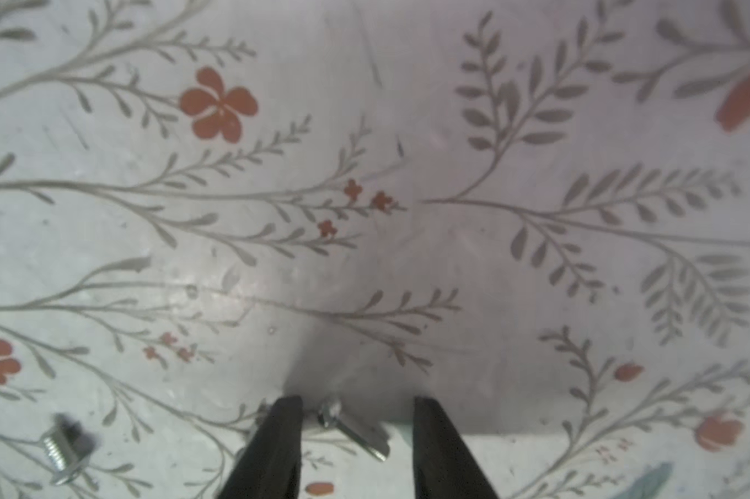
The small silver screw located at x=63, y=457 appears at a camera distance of ten centimetres.
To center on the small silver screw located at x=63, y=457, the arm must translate left.
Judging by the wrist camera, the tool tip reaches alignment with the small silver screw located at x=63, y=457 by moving down.
